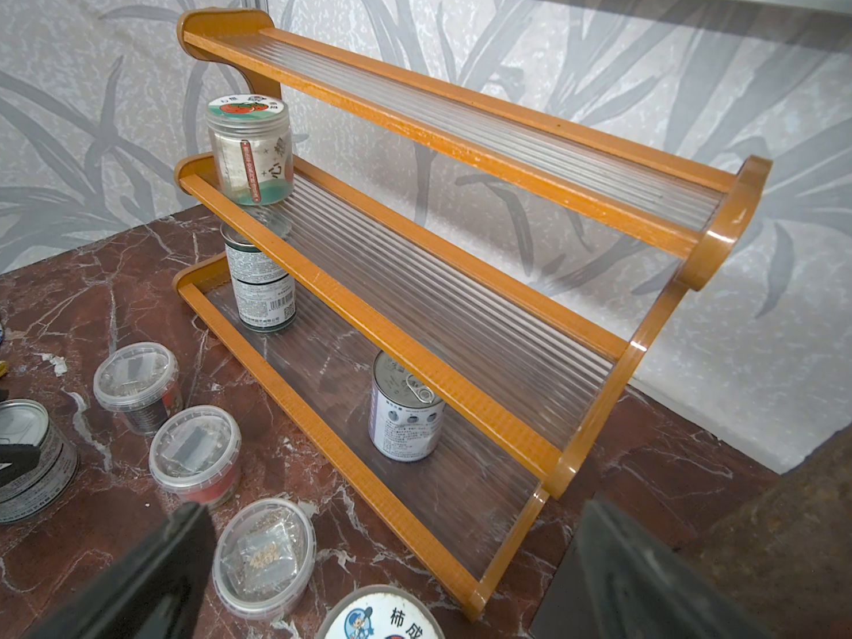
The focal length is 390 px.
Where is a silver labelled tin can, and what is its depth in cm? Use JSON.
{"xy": [405, 412], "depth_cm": 33.6}
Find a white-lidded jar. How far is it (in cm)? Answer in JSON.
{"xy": [198, 441], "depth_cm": 33.5}
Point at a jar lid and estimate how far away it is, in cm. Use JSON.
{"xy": [133, 376], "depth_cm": 37.6}
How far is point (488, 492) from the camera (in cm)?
37.8
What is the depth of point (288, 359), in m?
0.47
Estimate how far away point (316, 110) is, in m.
0.73
